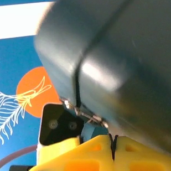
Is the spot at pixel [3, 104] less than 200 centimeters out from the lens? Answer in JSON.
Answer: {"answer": true}
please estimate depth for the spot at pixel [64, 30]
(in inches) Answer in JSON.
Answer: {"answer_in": 2.5}
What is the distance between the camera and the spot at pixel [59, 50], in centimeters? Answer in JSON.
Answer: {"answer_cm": 6.6}
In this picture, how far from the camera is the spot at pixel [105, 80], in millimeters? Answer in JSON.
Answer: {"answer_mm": 65}
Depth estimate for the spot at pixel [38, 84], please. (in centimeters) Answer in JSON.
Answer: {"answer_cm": 71.6}
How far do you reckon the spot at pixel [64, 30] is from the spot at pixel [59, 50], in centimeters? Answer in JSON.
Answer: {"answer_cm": 0.6}
